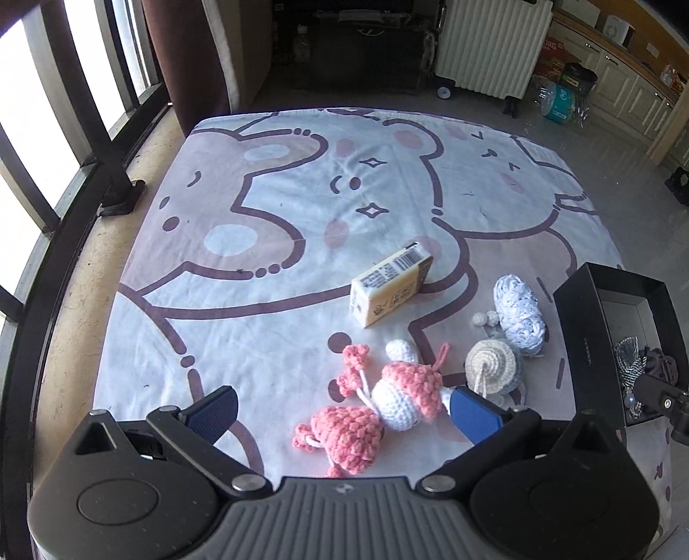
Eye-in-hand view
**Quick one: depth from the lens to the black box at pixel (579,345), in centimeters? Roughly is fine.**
Maybe 27 centimetres.

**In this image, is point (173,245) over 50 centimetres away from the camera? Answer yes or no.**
No

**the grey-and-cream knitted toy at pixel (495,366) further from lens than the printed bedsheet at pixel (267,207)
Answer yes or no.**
No

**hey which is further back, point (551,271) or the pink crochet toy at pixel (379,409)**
I think point (551,271).

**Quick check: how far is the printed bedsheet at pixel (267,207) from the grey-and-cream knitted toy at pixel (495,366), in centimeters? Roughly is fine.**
About 30 centimetres.

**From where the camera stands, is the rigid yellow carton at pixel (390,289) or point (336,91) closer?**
It's the rigid yellow carton at pixel (390,289).

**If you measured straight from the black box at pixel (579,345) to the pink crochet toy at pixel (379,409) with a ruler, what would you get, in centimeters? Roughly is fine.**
Approximately 23 centimetres.

